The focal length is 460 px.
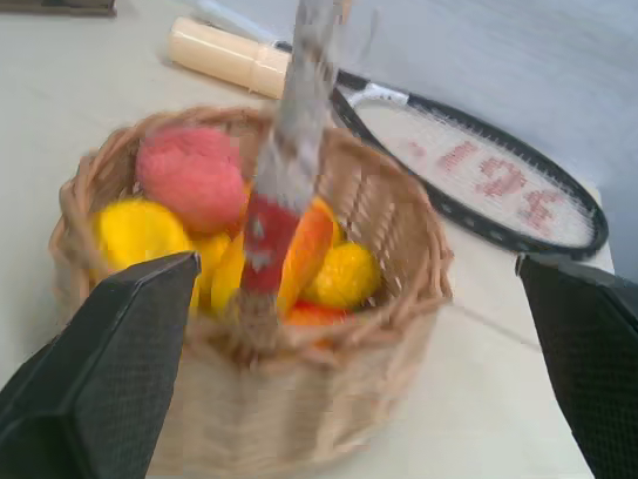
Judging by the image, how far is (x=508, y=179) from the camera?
1.957 ft

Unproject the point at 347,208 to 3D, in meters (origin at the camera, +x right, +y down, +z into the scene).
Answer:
(0.020, -0.021, 0.319)

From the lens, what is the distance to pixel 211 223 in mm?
258

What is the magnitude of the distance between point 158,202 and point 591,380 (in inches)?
8.80

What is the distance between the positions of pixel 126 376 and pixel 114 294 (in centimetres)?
1.3

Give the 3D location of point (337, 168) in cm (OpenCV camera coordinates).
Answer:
(1.2, -4.8, 31.5)

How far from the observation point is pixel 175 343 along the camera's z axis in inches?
3.57

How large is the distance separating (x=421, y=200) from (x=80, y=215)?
18.0 centimetres

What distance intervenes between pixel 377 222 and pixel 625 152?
1.887 feet

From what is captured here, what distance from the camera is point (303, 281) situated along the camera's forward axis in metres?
0.26

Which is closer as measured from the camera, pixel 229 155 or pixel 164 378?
pixel 164 378

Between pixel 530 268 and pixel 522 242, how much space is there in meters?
0.40

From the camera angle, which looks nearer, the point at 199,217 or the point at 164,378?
the point at 164,378

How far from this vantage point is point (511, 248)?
0.46m

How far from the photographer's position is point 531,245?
1.535 ft

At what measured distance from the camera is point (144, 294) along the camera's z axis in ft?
0.25

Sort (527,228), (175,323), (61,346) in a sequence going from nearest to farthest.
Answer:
(61,346), (175,323), (527,228)

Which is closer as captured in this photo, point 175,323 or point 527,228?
point 175,323

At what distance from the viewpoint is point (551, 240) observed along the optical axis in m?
0.50

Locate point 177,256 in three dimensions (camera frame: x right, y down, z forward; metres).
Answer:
(-0.029, 0.004, 0.097)

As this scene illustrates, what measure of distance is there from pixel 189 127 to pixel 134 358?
220 millimetres

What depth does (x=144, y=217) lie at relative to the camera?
9.08 inches

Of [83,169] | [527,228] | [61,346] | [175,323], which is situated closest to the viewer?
[61,346]
